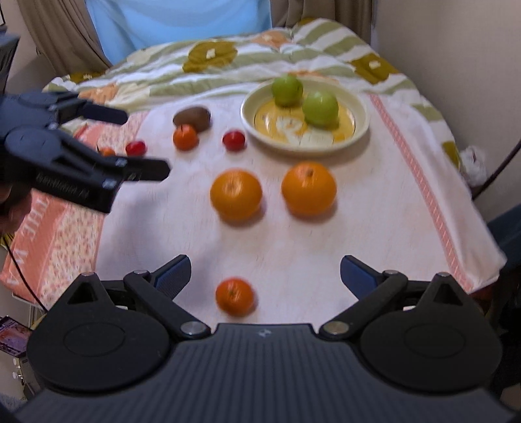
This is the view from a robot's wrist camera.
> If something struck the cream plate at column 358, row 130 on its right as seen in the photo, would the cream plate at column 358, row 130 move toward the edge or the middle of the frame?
the middle
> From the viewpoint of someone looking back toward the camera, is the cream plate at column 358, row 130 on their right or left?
left
